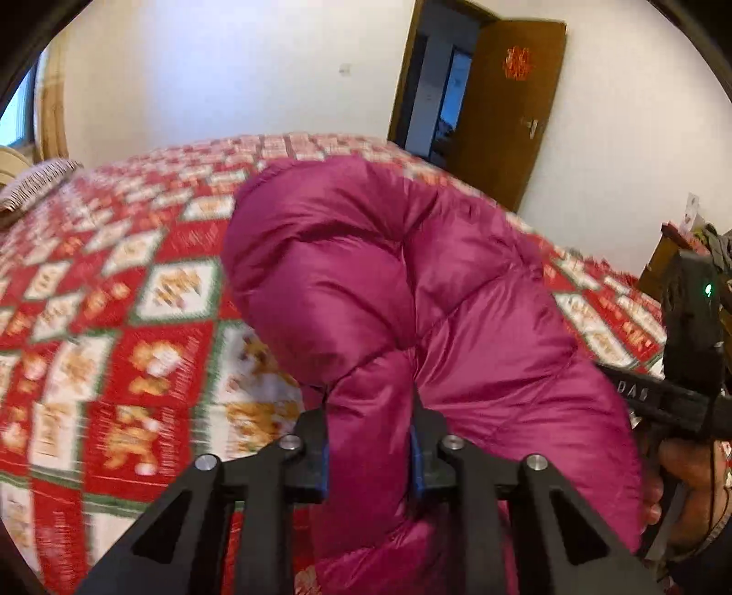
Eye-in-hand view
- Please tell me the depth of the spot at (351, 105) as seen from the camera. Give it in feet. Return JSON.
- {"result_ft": 6}
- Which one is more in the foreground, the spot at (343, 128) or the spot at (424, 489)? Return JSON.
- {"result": "spot at (424, 489)"}
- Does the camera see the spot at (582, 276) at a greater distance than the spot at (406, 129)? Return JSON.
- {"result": false}
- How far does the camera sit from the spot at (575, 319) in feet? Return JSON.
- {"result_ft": 1}
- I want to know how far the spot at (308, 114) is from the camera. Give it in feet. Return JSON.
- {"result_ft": 5}
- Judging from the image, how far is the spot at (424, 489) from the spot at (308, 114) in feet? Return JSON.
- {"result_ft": 7}
